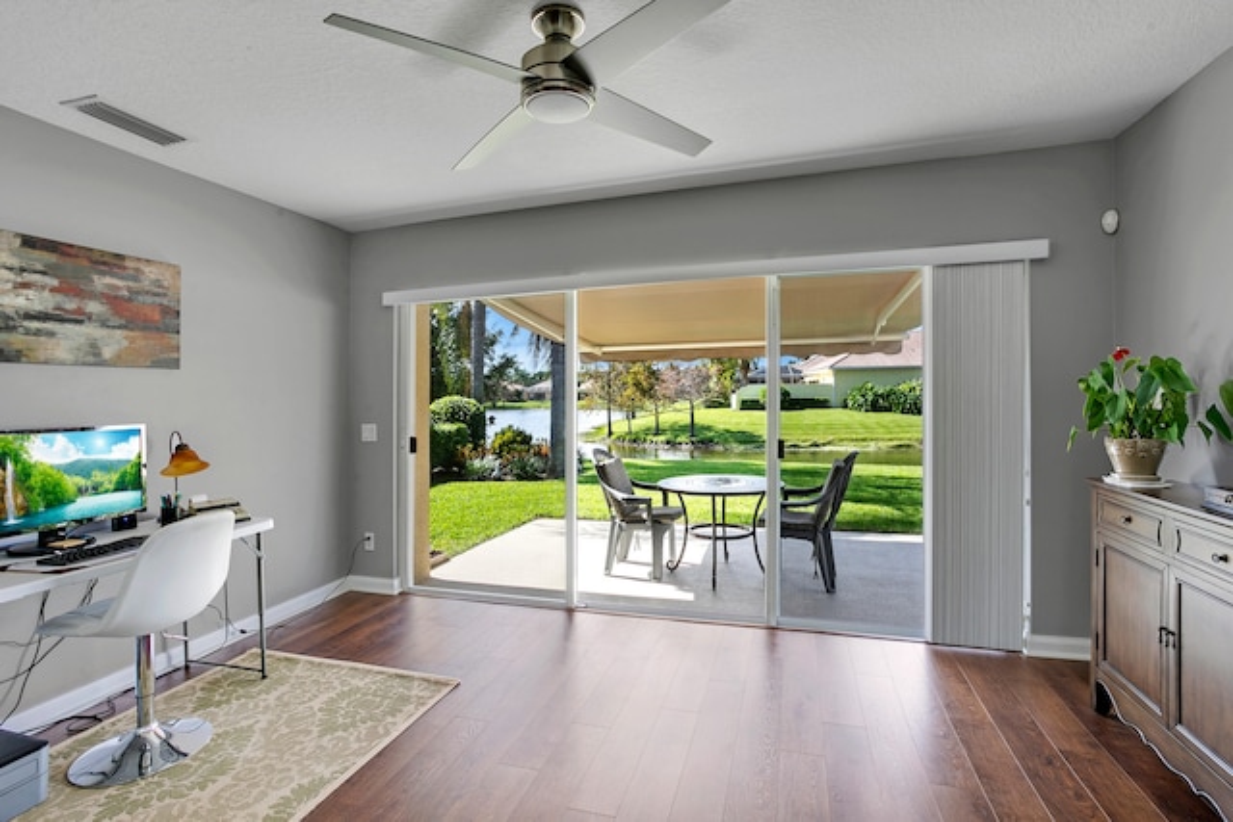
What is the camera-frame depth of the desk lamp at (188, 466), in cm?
275.1
